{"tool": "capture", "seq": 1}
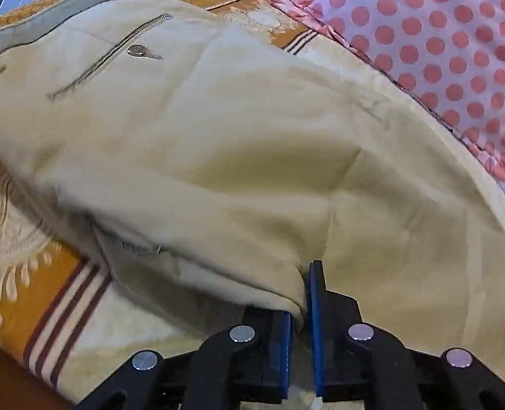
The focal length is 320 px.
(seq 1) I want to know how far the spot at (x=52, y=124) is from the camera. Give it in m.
Maybe 0.123 meters.

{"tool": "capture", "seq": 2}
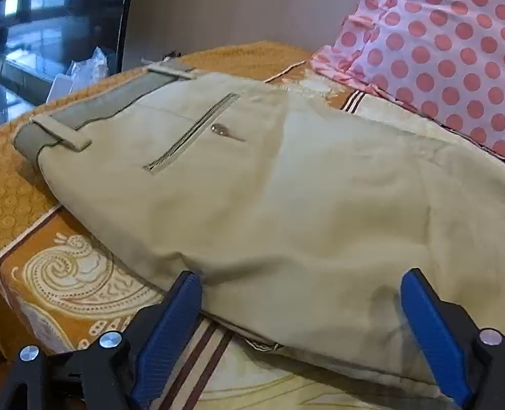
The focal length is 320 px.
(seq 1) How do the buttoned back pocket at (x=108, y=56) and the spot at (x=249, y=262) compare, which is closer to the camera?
The spot at (x=249, y=262) is closer.

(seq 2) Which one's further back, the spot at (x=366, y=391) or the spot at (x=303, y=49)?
It's the spot at (x=303, y=49).

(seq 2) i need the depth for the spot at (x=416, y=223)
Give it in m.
Its depth is about 0.165 meters.

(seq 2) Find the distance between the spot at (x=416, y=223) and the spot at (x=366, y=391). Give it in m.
My estimate is 0.104 meters.

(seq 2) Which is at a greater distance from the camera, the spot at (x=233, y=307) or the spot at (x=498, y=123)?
The spot at (x=498, y=123) lies farther out.

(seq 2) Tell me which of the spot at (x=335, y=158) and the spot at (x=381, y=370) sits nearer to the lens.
That's the spot at (x=381, y=370).

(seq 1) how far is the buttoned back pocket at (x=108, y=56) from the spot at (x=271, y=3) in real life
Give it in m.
About 0.300 meters apart.

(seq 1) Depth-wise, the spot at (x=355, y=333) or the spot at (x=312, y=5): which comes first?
The nearer one is the spot at (x=355, y=333).

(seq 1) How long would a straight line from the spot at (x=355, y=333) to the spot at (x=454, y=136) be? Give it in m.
About 0.455 meters.

